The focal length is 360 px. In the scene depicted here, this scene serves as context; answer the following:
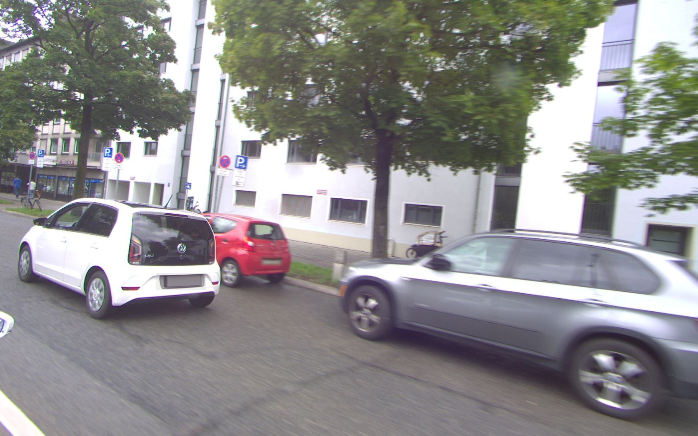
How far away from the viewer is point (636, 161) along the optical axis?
6896 mm

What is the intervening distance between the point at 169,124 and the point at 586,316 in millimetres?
21627

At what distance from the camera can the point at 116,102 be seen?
1920 centimetres

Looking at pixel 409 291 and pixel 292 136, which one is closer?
pixel 409 291

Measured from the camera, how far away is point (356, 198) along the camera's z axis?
17.5m

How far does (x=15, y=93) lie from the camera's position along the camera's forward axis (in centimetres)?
1368

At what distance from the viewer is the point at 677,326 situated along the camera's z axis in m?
3.48

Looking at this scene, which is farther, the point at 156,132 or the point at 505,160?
the point at 156,132

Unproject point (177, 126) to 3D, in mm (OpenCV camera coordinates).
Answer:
(-9923, -5593, 20603)

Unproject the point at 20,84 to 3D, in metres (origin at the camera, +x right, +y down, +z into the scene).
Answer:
(-12.60, -5.27, 13.71)

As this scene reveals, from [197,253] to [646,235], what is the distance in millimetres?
14035

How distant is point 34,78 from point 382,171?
14623mm

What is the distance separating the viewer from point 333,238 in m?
18.0

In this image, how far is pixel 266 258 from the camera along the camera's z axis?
7817 millimetres

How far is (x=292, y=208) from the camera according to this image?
1953cm

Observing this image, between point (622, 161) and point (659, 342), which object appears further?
point (622, 161)

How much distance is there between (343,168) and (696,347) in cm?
869

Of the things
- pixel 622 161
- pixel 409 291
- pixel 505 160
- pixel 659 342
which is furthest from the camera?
pixel 505 160

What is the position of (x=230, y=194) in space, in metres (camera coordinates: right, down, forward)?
(-7.31, -1.96, 21.76)

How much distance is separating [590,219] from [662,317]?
11318 mm

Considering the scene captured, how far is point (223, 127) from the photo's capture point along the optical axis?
22.3 metres

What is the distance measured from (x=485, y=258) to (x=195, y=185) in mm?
23134

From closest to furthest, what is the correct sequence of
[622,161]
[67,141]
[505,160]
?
[622,161]
[505,160]
[67,141]
